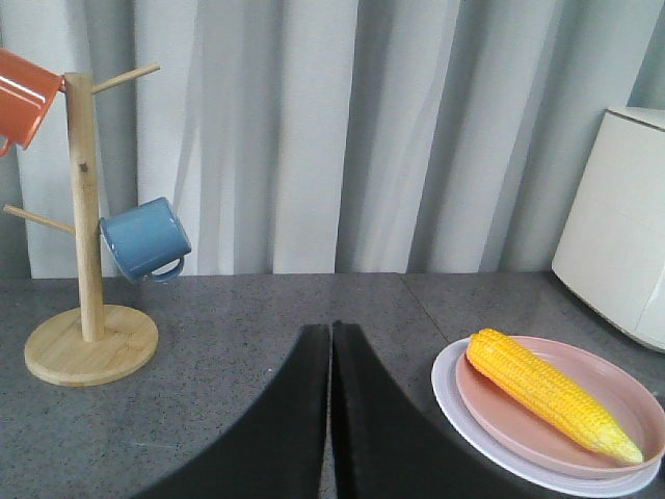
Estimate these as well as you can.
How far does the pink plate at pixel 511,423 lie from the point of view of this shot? about 20.0in
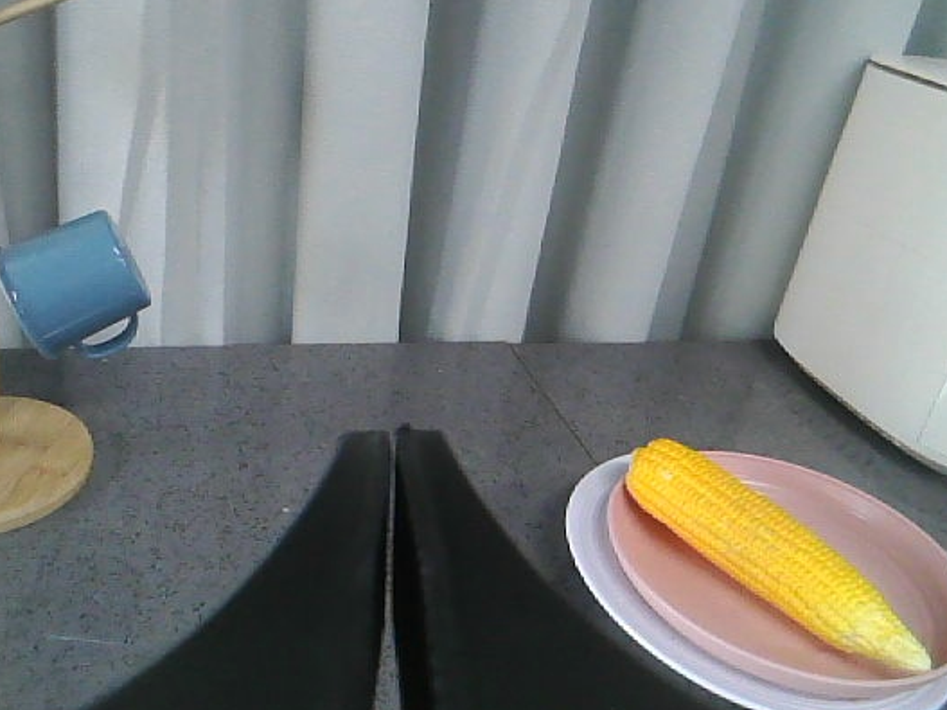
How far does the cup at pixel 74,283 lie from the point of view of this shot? about 19.8in
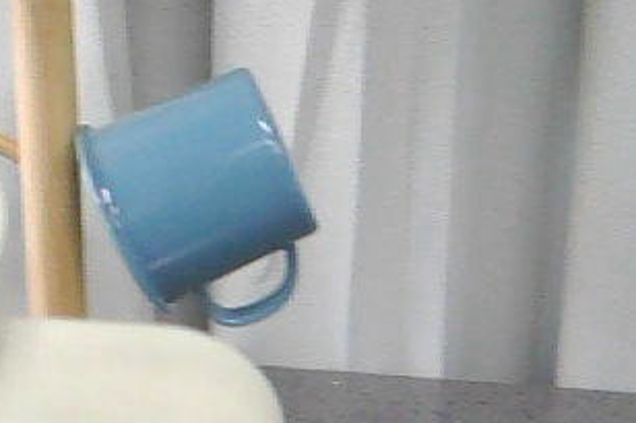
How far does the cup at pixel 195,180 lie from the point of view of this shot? about 13.6in
